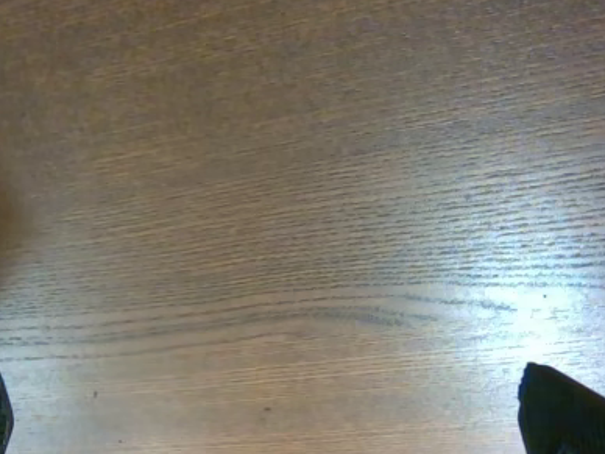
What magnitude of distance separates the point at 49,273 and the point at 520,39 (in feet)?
0.718

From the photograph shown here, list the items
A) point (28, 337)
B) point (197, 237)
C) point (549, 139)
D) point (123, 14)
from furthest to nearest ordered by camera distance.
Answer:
point (28, 337) > point (197, 237) > point (549, 139) > point (123, 14)

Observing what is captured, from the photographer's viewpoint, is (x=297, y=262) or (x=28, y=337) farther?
(x=28, y=337)

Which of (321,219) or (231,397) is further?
(231,397)

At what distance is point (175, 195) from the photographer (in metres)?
0.209

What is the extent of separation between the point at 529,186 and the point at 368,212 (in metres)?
0.062

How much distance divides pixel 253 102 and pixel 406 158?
6.3 cm

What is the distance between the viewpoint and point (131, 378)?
0.858 ft

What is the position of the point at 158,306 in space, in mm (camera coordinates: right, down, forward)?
(-69, 38, 238)

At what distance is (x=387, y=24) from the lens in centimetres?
17.7

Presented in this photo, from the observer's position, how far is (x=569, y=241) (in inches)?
8.59

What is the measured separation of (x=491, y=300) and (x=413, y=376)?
5.5 cm

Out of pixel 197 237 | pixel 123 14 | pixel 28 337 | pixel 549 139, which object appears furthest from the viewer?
pixel 28 337

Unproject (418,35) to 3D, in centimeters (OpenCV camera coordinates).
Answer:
(4.0, -6.7, 17.8)

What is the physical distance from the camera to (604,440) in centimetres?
7.7

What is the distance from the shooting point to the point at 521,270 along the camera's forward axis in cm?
22.5

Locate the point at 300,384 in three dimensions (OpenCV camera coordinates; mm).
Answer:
(-2, 80, 260)

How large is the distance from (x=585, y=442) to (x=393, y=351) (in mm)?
169

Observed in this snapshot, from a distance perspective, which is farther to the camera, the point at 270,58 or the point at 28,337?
the point at 28,337

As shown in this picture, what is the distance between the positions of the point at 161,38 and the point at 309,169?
0.246ft

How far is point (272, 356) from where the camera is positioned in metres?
0.251

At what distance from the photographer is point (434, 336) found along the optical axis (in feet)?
0.798

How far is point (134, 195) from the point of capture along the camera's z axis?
0.209 metres
